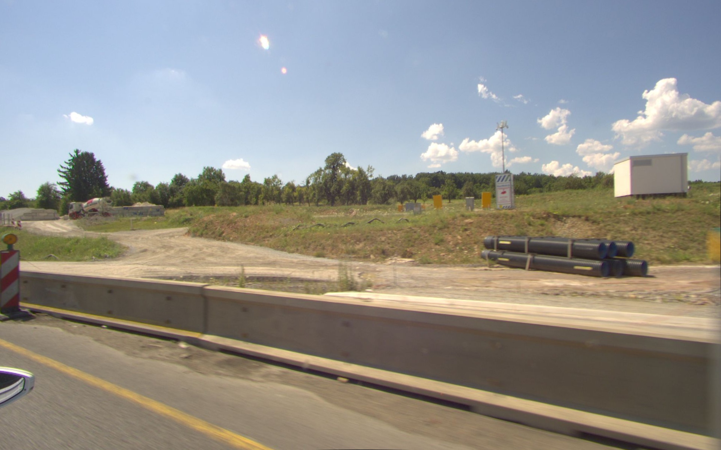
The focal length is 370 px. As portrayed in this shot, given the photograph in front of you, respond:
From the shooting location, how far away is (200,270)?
15778mm

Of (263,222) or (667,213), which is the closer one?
(667,213)

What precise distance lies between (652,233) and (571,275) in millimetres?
10648

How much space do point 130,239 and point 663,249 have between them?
122ft

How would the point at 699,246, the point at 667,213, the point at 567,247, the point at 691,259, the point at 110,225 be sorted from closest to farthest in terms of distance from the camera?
the point at 567,247, the point at 691,259, the point at 699,246, the point at 667,213, the point at 110,225

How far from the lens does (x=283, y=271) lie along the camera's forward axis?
51.8 ft

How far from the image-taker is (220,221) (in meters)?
33.1

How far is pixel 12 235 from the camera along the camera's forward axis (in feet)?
119

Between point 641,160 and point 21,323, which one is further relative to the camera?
point 641,160

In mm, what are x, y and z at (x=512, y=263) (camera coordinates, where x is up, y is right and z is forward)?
(-1537, 7685, 18747)

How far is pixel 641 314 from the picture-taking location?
6.94 m

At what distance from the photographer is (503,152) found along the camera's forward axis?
27.9 meters

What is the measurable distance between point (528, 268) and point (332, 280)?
9711 millimetres

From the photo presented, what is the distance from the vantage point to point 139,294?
575cm

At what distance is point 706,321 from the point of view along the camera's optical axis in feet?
21.2

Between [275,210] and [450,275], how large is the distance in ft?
71.7

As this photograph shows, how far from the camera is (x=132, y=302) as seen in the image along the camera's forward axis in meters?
5.85

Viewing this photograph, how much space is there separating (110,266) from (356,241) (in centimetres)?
1367

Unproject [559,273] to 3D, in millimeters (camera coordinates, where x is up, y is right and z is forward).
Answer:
(-1806, 8835, 16429)

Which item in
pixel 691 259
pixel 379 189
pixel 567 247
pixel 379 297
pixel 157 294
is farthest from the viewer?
pixel 379 189

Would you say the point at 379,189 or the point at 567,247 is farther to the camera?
the point at 379,189

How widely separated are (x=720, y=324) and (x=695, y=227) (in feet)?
68.3

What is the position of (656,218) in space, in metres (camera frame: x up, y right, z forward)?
(0.82, 18.46, 23.05)
